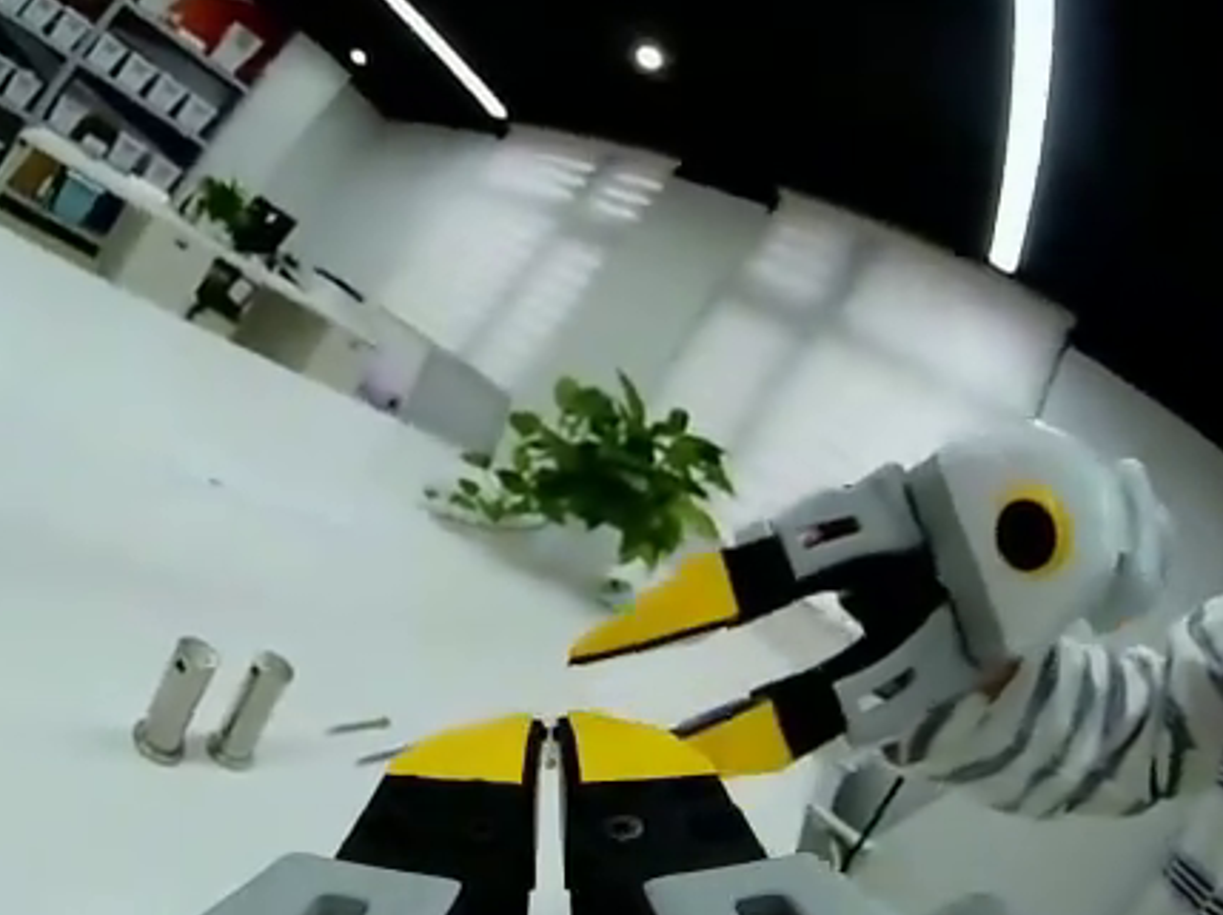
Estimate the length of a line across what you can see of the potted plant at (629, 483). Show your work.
Physical span ≈ 36.8 cm
Edges: (511, 434), (711, 518)
Apparent span = √((711 - 511)² + (518 - 434)²) = 217 px
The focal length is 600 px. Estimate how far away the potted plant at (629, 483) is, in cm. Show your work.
Distance = focal length × physical span / apparent span = 600 × 36.8 / 217 = 101.8 cm
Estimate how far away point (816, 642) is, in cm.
222.1
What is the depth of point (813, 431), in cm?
249.2
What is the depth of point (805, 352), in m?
2.618
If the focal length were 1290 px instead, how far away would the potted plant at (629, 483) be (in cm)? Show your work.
Distance = focal length × physical span / apparent span = 1290 × 36.8 / 217 = 218.8 cm
